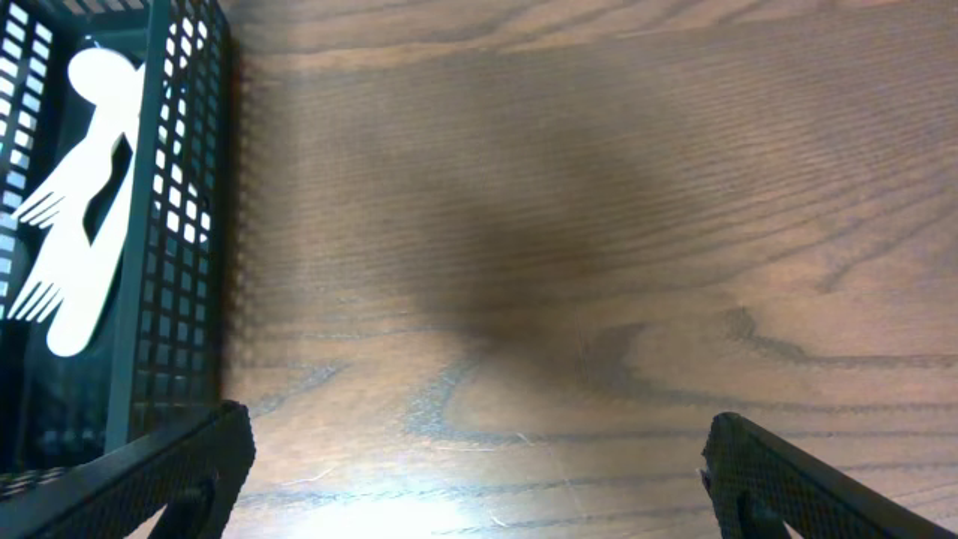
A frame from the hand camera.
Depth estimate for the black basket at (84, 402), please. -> 25.1 centimeters
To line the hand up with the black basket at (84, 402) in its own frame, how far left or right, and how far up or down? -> 20.4 centimeters to the left; 9.7 centimeters down
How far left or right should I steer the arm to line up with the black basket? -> 20.4 centimeters to the left
